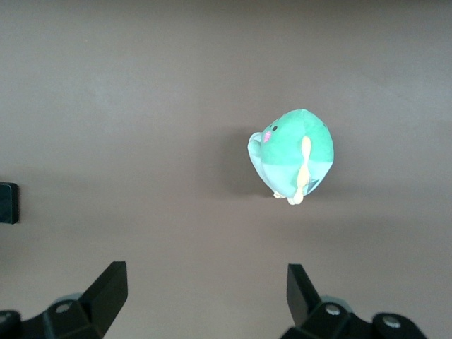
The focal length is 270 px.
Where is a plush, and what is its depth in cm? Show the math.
Pixel: (292, 153)
Edge pixels: (274, 121), (316, 187)
Apparent size = √((316 − 274)² + (187 − 121)²) = 78 px
Physical size ≈ 11.0 cm
Depth = focal length × physical size ÷ apparent size = 270 × 11.0 ÷ 78 = 38.1 cm
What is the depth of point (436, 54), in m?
0.505
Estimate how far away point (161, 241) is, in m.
0.566
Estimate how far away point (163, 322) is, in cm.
59.0
